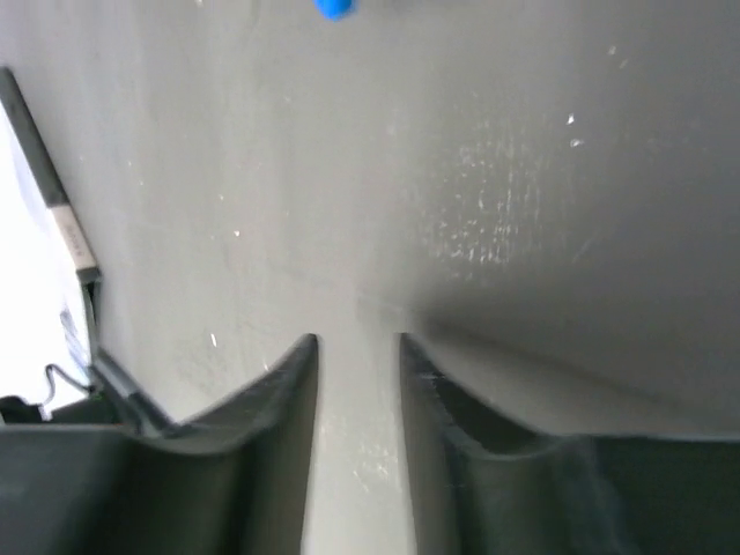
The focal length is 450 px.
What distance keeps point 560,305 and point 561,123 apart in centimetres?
4.4

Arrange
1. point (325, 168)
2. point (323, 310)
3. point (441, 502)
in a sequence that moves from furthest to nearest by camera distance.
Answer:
1. point (323, 310)
2. point (325, 168)
3. point (441, 502)

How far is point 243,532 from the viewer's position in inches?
2.35

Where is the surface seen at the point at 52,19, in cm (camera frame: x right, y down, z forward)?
(-25.9, -21.4, 36.6)

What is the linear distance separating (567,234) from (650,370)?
36mm

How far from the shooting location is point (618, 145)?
0.095 meters

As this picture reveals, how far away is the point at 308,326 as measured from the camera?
20.2 cm

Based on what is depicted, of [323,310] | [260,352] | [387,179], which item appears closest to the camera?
[387,179]

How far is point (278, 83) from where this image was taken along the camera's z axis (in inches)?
6.85

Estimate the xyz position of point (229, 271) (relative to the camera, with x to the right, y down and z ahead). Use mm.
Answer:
(-76, -6, 245)

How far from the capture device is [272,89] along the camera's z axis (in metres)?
0.177

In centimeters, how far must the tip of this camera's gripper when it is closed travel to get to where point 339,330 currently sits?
3.7

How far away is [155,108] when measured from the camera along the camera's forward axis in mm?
262

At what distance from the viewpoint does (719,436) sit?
0.311ft

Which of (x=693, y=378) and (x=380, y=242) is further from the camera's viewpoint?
(x=380, y=242)

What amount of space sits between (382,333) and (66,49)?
37.4 cm

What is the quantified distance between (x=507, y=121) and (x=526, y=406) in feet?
0.255

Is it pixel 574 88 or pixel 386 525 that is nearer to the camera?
pixel 574 88

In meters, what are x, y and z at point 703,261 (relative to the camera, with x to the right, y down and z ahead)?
(0.067, -0.004, 0.089)

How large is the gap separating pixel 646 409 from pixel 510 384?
0.116 feet

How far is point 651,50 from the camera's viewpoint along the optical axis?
0.087 meters

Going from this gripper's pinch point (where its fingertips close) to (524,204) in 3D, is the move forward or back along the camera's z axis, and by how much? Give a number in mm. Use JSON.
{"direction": "back", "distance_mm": 35}

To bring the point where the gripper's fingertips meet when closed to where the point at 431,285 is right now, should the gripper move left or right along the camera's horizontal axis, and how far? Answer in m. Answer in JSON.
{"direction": "right", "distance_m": 0.023}

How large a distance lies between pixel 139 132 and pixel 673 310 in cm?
30.7

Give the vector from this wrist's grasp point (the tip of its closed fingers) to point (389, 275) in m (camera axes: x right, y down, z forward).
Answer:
(0.010, -0.022, 0.007)

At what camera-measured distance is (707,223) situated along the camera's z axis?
3.44 inches

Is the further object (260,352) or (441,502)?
(260,352)
